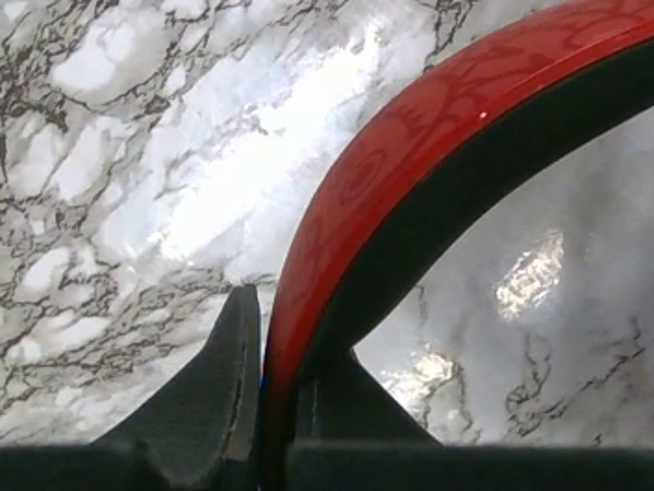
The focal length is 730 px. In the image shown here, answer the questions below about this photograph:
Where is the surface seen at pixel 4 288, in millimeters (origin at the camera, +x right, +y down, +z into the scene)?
(-108, 14, 244)

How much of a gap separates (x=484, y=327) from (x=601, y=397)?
4.3 centimetres

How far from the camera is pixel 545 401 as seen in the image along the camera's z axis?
0.23 m

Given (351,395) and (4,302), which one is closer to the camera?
(351,395)

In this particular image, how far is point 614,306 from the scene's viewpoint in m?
0.22

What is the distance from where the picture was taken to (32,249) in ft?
0.78

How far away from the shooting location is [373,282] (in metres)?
0.10

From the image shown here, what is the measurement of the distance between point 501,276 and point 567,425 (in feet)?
0.18

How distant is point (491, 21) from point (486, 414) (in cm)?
12.2

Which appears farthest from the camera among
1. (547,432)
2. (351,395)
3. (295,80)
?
(547,432)

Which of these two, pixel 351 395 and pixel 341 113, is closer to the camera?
pixel 351 395

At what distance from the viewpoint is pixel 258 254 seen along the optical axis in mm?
229

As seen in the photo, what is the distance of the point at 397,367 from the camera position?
0.23 meters

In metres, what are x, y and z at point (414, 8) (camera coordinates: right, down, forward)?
(0.025, -0.067, 0.203)

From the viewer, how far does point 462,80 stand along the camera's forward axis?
101 millimetres

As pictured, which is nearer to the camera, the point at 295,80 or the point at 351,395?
the point at 351,395

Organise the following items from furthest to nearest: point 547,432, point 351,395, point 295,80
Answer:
point 547,432 > point 295,80 > point 351,395

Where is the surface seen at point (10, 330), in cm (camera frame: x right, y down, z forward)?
(-10.8, 2.9, 24.8)

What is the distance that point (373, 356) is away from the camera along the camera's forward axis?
0.23m

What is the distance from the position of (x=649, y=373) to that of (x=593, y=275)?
1.44 inches

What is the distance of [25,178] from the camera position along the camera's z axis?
232mm

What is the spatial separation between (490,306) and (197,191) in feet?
0.32

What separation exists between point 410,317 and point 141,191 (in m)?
0.09
